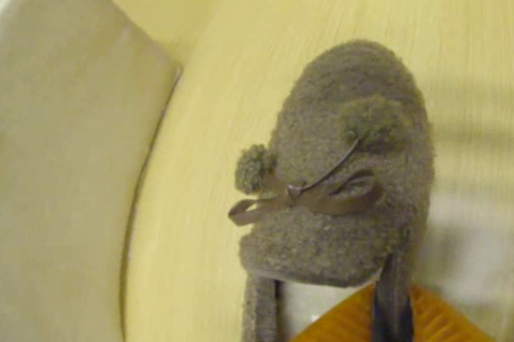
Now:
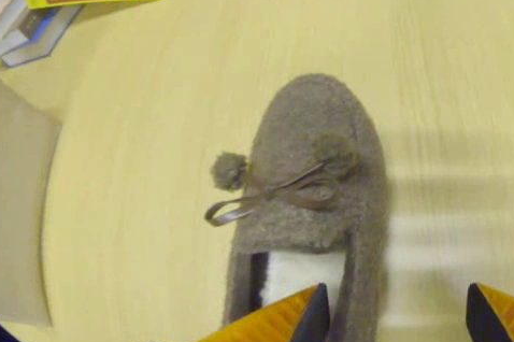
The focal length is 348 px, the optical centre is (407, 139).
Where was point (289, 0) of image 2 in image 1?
out of view
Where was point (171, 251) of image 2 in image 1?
hidden
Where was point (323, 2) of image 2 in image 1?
out of view
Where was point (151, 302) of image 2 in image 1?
out of view
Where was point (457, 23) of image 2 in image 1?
out of view
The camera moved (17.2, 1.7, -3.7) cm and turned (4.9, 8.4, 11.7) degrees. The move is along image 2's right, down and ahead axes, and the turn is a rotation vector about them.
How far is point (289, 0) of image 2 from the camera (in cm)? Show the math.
Same point in image 1: out of view, so can't triangulate
Estimated depth ≈ 33.6 cm
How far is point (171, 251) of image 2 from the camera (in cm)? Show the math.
Same point in image 1: hidden, so can't triangulate
Estimated depth ≈ 18.8 cm
